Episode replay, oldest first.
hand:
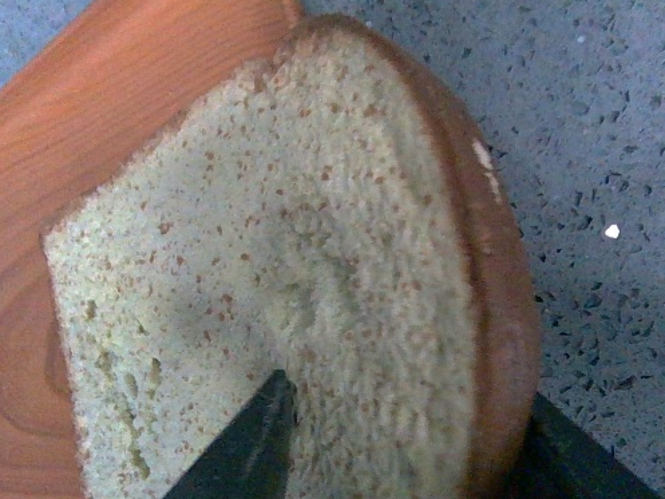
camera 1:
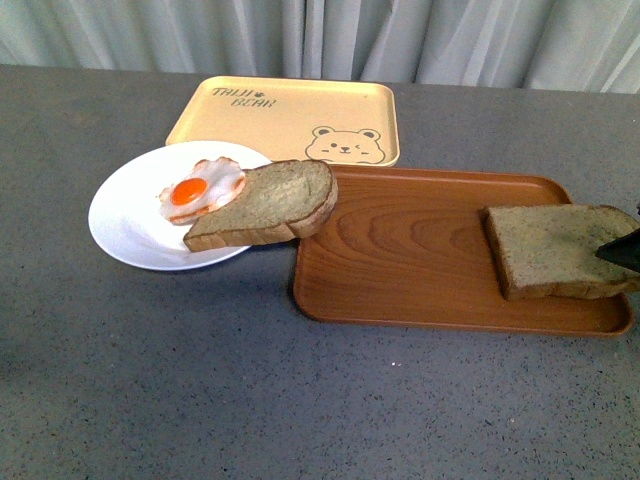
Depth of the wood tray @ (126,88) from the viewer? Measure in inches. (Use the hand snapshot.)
Approximately 7.3 inches.
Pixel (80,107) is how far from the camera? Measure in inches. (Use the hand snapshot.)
Approximately 7.8 inches.
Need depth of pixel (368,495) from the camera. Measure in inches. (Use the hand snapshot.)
Approximately 3.3 inches.
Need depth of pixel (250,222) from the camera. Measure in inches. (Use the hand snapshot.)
Approximately 4.2 inches.
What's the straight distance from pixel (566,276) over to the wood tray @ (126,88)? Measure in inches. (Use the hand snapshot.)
Approximately 6.1 inches.
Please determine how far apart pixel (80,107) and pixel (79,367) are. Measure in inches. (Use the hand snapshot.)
Approximately 4.0 inches.
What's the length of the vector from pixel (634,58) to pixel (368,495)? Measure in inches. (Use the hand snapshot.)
Approximately 3.9 inches.
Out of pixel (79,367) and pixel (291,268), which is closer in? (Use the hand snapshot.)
Pixel (291,268).
